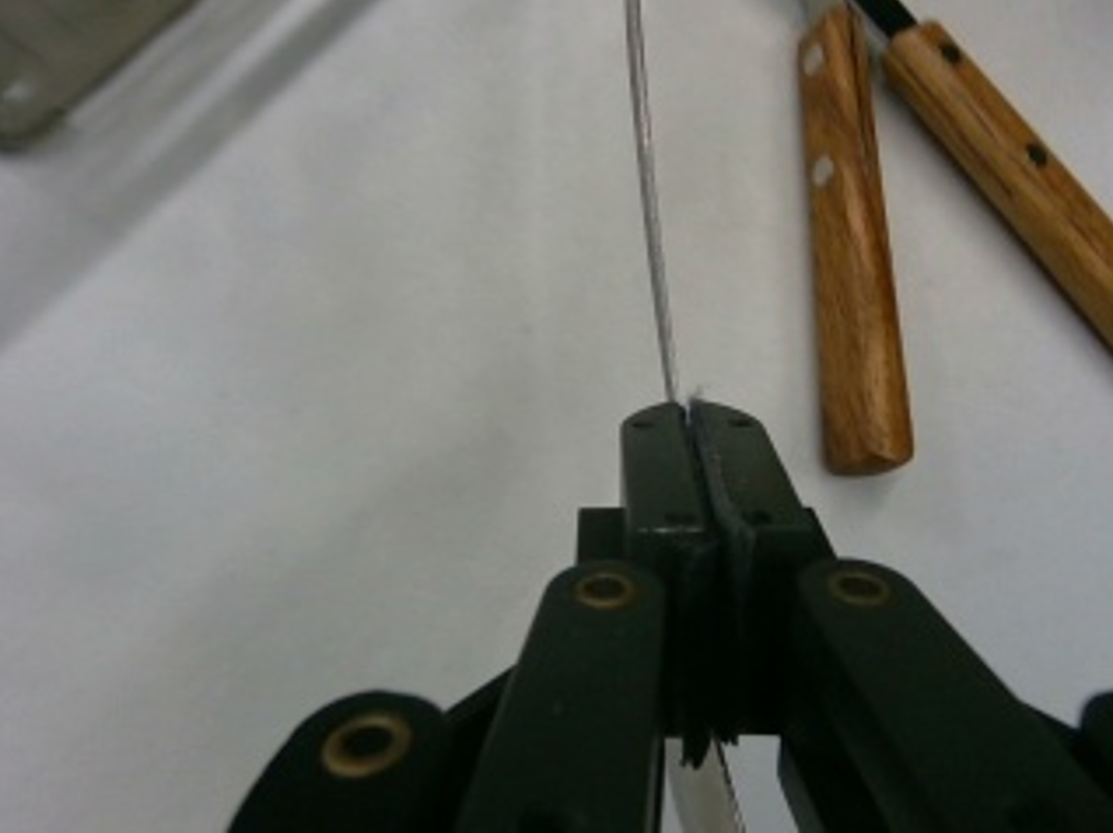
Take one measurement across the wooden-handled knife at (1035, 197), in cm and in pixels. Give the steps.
True size: about 1.5 cm
Opposite edges: (1008, 221), (1066, 171)
Apparent size = sqrt((1066 - 1008)^2 + (221 - 171)^2) = 77 px
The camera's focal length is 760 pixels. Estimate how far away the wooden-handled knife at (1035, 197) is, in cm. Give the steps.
Distance = focal length * true size / apparent size = 760 * 1.5 / 77 = 14.8 cm
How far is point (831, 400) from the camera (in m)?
0.143
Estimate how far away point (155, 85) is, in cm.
15.2
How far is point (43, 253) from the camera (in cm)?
14.3
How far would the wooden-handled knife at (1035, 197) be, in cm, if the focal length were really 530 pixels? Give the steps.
Distance = focal length * true size / apparent size = 530 * 1.5 / 77 = 10.3 cm
